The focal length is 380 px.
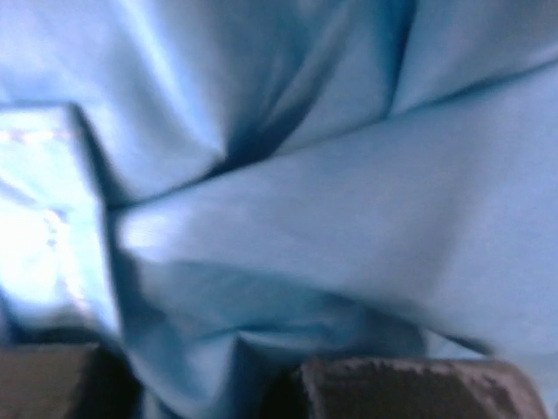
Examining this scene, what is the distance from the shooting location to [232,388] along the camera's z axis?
0.04 meters

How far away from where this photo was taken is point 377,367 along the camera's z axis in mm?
33

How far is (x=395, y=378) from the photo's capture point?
1.28 inches

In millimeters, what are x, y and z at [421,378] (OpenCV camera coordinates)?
(12, 15, 33)

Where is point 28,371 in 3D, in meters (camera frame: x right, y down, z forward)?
(-0.022, 0.014, 0.031)

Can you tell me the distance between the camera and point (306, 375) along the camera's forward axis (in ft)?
0.11

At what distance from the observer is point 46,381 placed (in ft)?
0.10

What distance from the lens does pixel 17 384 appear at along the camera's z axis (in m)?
0.03

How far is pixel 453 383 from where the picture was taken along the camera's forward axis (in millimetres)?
33

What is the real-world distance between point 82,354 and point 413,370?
29 millimetres

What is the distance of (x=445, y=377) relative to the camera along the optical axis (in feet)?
0.11

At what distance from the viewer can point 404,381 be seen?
0.03m

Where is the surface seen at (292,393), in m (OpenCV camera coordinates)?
(0.001, 0.015, 0.031)
